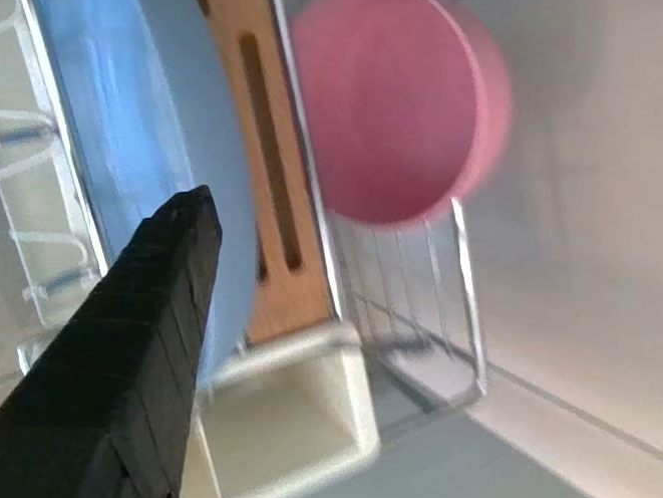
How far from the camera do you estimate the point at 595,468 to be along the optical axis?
48.5 cm

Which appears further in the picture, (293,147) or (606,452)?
(606,452)

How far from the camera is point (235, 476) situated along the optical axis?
337mm

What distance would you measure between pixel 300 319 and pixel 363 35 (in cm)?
15.4

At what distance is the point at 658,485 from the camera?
0.424 metres

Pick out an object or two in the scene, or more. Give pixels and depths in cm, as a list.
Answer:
- pink bowl (401, 99): 34.6 cm

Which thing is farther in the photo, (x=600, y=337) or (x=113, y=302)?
(x=600, y=337)

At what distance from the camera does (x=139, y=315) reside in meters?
0.094

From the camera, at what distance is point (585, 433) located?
485 millimetres

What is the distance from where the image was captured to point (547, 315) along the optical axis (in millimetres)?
493

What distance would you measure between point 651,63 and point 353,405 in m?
0.250

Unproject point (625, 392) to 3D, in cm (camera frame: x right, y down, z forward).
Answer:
(20.5, 10.0, 43.3)

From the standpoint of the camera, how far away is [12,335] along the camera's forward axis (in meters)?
0.782

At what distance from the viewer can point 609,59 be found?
1.195ft

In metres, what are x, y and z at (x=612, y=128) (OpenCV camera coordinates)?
(0.172, -0.074, 0.379)

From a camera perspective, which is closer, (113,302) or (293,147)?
(113,302)

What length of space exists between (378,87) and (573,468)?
1.177ft

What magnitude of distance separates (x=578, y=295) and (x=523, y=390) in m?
0.128
